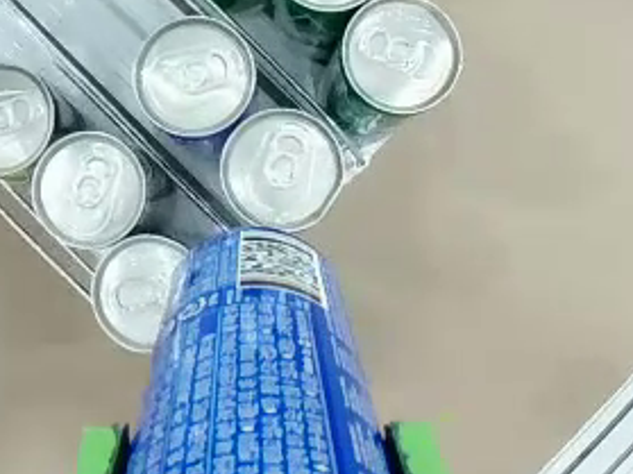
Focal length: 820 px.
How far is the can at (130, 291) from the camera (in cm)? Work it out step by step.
Real size ≈ 5.0 cm
Endpoints: (113, 339), (152, 234)
Apparent size = √((152 - 113)² + (339 - 234)²) = 112 px
Depth = focal length × real size / apparent size = 820 × 5.0 / 112 = 36.6 cm
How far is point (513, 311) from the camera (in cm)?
48.1
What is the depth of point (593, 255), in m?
0.481
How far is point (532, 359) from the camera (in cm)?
48.1
